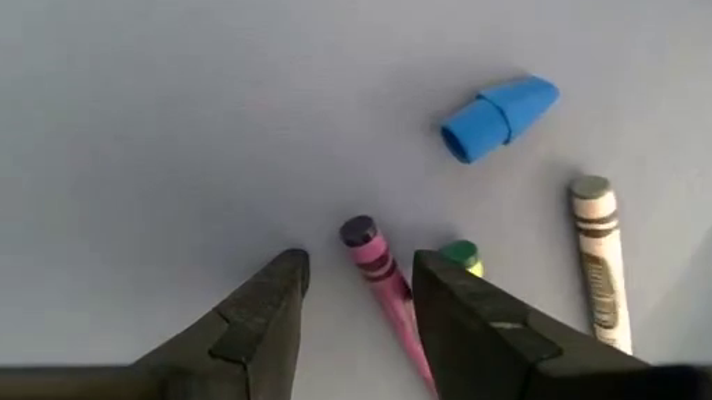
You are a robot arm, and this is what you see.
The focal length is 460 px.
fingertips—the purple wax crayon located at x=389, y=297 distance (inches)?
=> 0.4 in
